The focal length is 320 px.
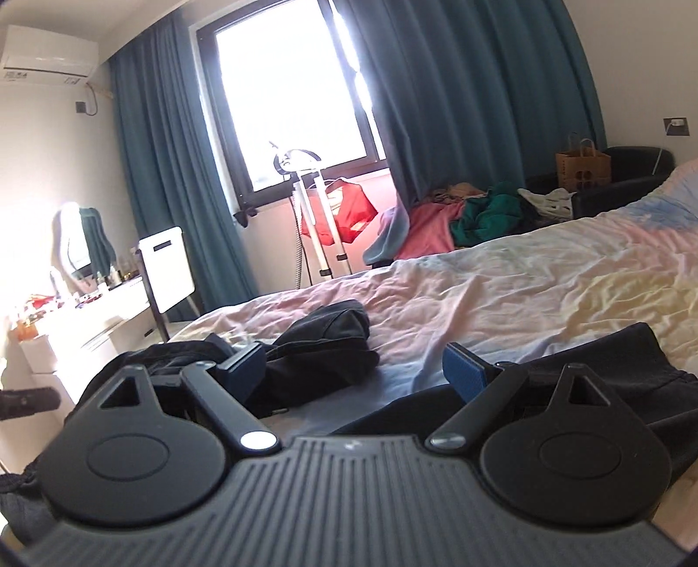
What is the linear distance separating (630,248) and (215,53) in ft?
8.081

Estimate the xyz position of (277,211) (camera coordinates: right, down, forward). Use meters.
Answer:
(-0.471, -0.360, 1.919)

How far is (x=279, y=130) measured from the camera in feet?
6.265

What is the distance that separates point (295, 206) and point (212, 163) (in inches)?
32.12

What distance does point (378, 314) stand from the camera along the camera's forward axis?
2.078 ft

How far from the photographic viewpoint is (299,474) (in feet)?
0.153

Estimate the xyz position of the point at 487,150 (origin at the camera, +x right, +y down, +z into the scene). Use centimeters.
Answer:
(73.2, -66.7, 160.5)

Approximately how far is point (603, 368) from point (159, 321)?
1592 millimetres

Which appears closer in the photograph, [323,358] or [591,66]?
[323,358]

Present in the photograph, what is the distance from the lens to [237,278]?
1.950 meters

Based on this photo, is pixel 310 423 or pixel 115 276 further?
pixel 115 276

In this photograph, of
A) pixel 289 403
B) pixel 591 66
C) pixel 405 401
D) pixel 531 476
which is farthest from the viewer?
pixel 591 66

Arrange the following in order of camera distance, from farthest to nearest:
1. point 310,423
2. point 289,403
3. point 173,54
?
point 173,54, point 289,403, point 310,423

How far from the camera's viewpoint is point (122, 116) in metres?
1.701

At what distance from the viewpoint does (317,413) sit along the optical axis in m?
0.394

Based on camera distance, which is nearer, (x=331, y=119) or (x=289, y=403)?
(x=289, y=403)

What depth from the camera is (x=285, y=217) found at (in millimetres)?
1924

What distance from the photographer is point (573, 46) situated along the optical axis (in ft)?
4.292

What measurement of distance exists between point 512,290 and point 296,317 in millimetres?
448

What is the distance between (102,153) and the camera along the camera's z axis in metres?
1.616

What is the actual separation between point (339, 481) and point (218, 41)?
8.350 ft

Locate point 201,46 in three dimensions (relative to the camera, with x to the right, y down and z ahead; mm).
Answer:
(-1094, -1593, 1710)

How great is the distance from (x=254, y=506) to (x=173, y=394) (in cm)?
5.3
